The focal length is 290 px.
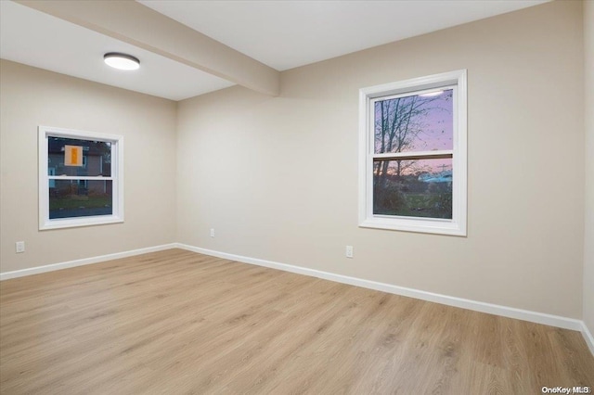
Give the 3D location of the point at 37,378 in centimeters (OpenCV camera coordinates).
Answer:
(-156, 109, 175)

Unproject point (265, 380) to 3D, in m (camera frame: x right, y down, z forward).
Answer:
(-0.19, 1.10, 1.75)

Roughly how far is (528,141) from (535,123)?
0.50 feet

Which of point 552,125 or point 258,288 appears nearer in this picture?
point 552,125

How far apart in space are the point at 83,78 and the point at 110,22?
2462 mm

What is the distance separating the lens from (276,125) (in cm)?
408

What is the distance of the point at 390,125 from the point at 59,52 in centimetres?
389

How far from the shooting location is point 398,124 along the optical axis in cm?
332

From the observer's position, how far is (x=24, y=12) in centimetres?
255

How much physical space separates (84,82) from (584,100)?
5.77 metres

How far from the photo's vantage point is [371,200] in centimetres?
343

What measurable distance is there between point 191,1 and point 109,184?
3.42m

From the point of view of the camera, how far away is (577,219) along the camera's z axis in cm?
233

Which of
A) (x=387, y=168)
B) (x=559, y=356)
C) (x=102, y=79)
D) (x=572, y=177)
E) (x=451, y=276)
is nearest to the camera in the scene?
(x=559, y=356)

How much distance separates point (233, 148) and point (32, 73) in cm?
268

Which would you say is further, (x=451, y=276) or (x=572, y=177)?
(x=451, y=276)

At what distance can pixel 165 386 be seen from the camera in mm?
1688

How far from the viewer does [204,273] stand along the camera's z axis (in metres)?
3.87

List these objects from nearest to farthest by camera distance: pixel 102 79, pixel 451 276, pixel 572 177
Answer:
1. pixel 572 177
2. pixel 451 276
3. pixel 102 79

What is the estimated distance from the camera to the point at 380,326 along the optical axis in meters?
2.42

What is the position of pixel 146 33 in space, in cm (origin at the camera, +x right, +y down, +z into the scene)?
(-133, -144, 255)

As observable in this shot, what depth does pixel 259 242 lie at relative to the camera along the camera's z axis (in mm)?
4293
